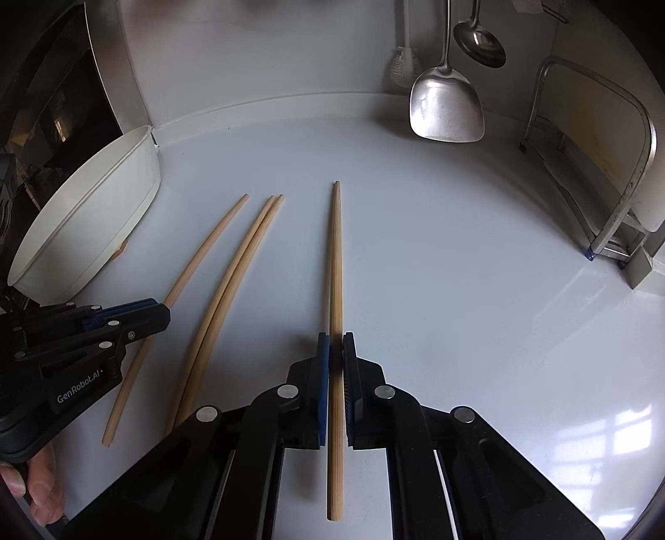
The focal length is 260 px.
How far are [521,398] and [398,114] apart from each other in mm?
364

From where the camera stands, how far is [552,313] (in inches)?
5.09

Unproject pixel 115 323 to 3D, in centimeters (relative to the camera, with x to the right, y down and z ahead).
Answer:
(-11.6, 2.1, 9.7)

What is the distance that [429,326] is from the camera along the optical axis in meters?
0.137

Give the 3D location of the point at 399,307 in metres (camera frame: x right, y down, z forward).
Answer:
(0.038, 0.014, 0.145)

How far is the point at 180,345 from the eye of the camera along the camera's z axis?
0.140 m

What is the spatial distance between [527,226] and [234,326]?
24.7 centimetres

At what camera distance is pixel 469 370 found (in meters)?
0.119

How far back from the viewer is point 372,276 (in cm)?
15.9

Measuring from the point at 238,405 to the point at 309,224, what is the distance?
0.135 metres

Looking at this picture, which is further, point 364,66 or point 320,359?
point 364,66

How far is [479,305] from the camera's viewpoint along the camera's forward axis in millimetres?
140

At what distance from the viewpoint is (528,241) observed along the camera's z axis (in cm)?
16.7

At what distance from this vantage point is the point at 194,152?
314 millimetres

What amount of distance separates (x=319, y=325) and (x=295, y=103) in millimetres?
343

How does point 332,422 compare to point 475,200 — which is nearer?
point 332,422

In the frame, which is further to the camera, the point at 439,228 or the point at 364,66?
the point at 364,66
